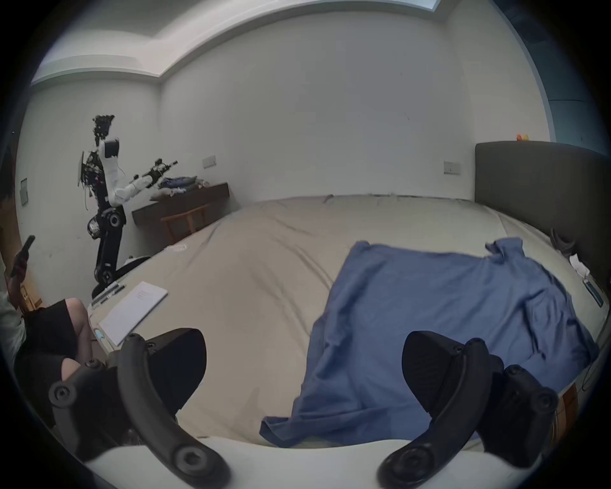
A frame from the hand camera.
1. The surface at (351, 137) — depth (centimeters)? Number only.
119.7
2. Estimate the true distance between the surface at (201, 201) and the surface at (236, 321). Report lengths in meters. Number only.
1.289
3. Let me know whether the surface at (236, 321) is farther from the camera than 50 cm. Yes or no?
no
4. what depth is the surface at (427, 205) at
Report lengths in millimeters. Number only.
863
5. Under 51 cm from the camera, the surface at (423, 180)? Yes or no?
no
